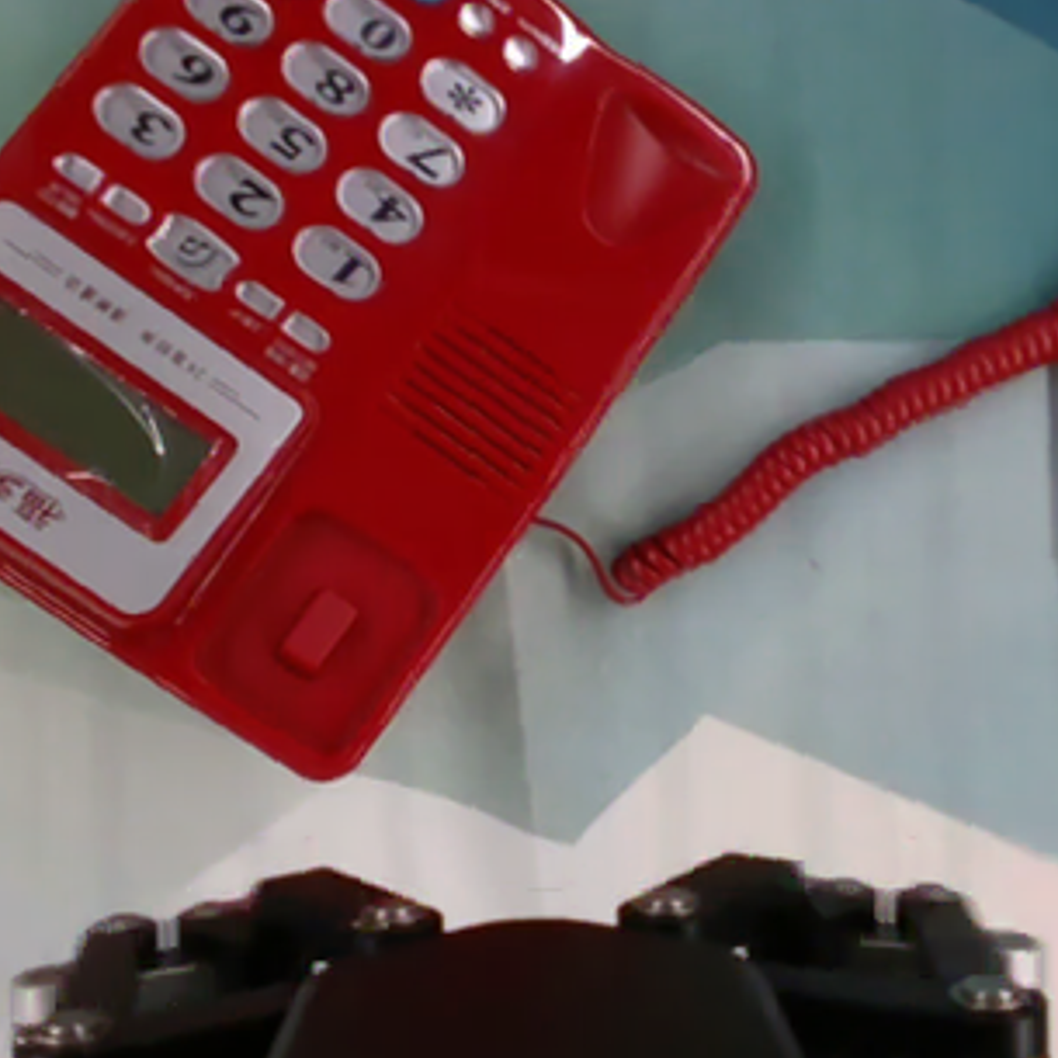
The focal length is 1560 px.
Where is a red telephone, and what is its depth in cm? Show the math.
Position in the image: (230, 376)
Endpoints: (35, 111), (552, 480)
Apparent size = √((552 - 35)² + (480 - 111)²) = 635 px
Actual size ≈ 15.4 cm
Depth = focal length · actual size / apparent size = 1560 · 15.4 / 635 = 37.8 cm
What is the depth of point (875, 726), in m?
0.452
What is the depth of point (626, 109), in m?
0.399
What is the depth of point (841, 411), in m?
0.429
